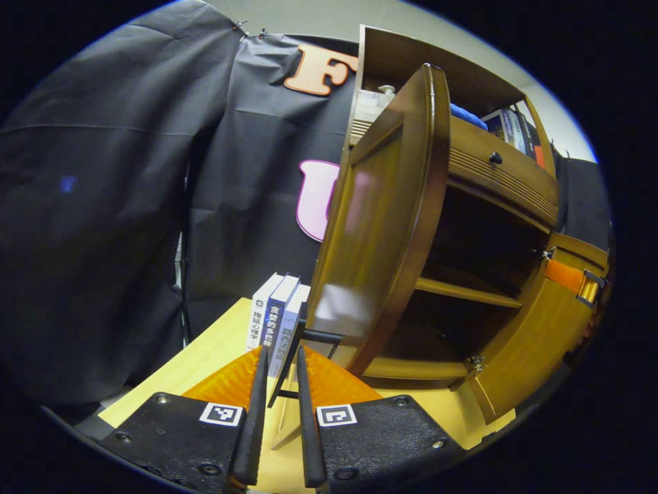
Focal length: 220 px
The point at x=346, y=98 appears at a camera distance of 617 millimeters.
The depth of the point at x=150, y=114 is 259 millimeters.
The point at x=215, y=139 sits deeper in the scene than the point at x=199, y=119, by 97 millimeters.
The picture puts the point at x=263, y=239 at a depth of 704 millimeters.
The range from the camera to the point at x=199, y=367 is 383 millimeters.
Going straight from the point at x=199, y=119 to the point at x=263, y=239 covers 474 millimeters.
